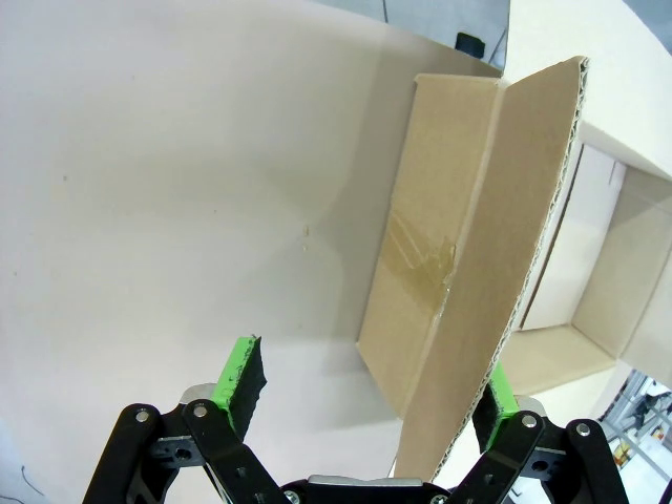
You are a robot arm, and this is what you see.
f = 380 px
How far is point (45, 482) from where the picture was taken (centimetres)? 32.5 centimetres.
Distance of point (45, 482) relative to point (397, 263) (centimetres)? Looks like 51.5 centimetres.
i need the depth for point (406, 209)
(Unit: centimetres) Looks like 27.7 centimetres.
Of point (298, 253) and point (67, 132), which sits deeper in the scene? Point (298, 253) is farther.
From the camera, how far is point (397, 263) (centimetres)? It's 28.6 centimetres away.
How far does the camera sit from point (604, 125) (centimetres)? It's 22.5 centimetres away.
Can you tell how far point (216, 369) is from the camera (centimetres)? 32.8 centimetres.
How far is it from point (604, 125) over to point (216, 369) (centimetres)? Approximately 38.6 centimetres.
